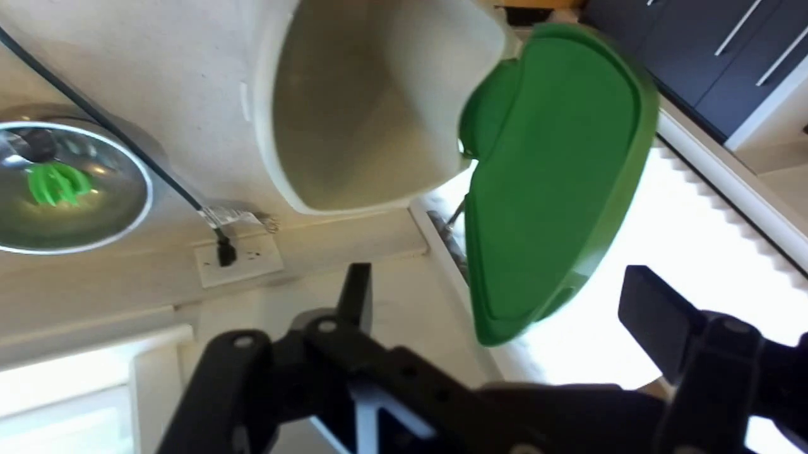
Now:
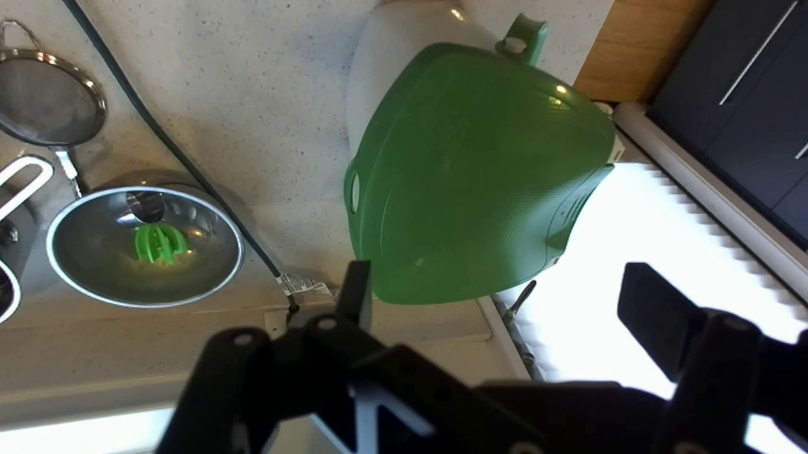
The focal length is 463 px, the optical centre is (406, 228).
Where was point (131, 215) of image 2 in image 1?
[17, 157]
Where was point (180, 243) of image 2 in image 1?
[82, 183]
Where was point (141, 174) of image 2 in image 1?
[20, 109]
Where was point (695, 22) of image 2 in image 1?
out of view
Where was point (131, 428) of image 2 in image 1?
[67, 373]
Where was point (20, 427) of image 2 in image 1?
out of view
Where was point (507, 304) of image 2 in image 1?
[445, 219]
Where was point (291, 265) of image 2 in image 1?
[213, 197]
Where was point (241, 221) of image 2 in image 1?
[148, 155]
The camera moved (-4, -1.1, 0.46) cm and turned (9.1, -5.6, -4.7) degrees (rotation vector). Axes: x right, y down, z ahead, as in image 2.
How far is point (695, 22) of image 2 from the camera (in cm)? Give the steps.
Match in image 1: out of view, so can't triangulate
Depth by eye: about 176.3 cm
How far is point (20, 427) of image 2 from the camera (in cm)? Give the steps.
Match in image 1: out of view, so can't triangulate
Depth by eye: about 56.5 cm
